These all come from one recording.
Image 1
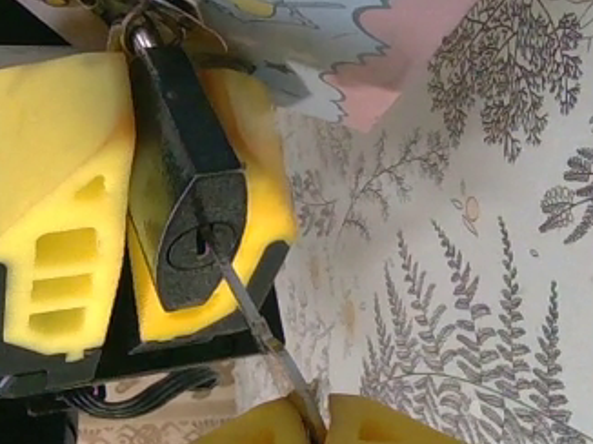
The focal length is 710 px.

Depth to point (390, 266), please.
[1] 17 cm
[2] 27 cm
[2] 27 cm
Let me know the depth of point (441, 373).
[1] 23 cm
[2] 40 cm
[1] 23 cm
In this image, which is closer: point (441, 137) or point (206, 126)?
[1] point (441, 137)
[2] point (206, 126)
[2] point (206, 126)
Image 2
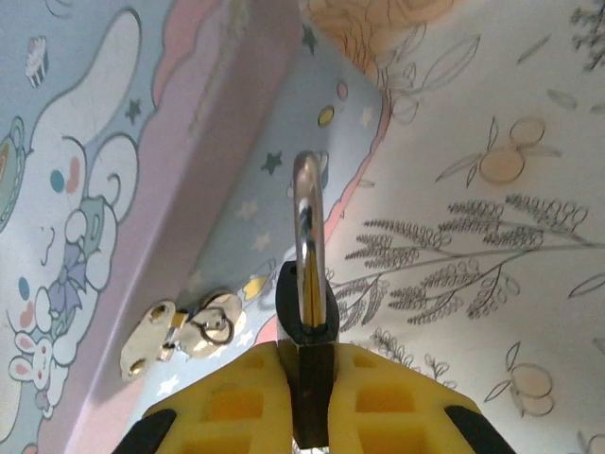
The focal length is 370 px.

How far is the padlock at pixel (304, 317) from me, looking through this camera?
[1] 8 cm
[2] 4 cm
[1] 8 cm
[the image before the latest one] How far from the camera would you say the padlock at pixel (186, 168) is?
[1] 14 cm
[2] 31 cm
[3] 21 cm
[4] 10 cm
[4] 10 cm
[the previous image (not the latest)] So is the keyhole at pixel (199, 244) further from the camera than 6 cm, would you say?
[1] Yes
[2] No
[1] Yes
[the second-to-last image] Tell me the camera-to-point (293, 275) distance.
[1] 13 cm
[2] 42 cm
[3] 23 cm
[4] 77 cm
[2] 42 cm
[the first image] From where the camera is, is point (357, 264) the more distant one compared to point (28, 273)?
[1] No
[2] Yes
[2] Yes
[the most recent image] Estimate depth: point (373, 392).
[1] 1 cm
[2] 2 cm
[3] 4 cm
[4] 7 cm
[4] 7 cm
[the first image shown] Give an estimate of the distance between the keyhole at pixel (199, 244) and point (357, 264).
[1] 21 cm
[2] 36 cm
[1] 21 cm
